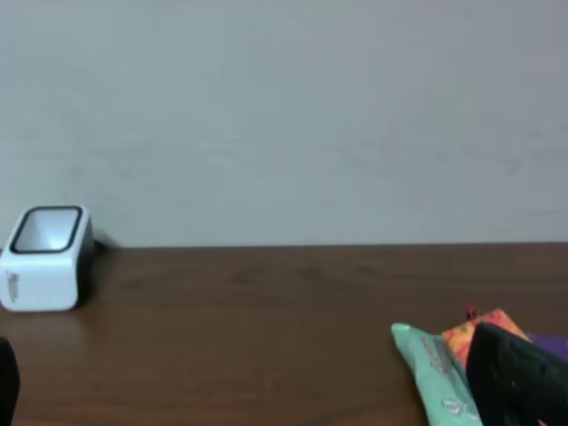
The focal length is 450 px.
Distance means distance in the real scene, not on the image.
The direct distance between point (37, 122) and point (458, 303) works out to 56.6 centimetres.
The distance from the camera to point (462, 148) is 64.6 centimetres.
Along the camera's viewing axis, point (99, 207) is 60.0 centimetres out.
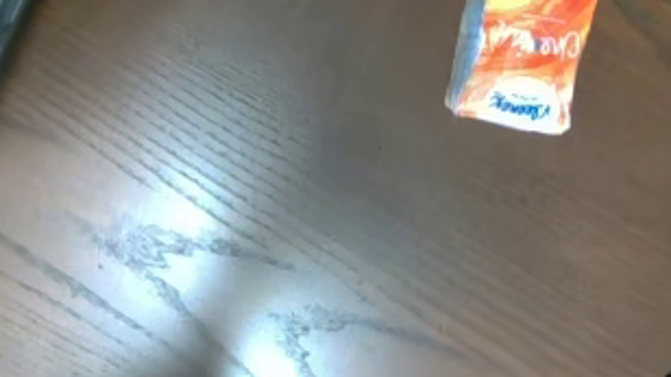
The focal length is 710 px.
The direct distance between point (434, 155) and point (269, 367) works out to 15.1 centimetres.
The distance from the camera to point (650, 1) is 33.5 centimetres.
Along the camera's viewing axis, point (188, 186) is 37.3 centimetres out.
